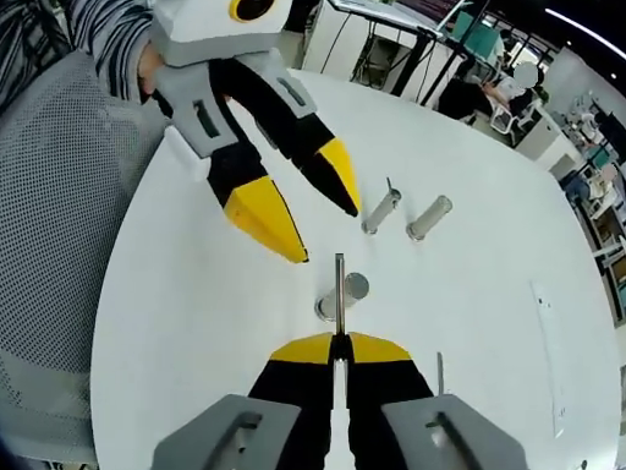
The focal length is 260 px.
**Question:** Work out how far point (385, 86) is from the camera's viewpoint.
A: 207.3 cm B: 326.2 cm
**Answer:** A

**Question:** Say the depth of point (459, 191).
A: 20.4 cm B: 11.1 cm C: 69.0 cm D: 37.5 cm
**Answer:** D

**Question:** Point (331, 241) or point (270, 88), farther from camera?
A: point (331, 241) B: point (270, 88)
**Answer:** A

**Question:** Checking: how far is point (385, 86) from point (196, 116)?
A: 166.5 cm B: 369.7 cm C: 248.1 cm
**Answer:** C

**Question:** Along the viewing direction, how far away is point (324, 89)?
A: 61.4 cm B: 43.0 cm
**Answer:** B

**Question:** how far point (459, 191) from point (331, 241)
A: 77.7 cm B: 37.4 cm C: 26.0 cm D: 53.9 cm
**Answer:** C

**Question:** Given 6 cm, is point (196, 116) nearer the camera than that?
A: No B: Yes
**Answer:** A

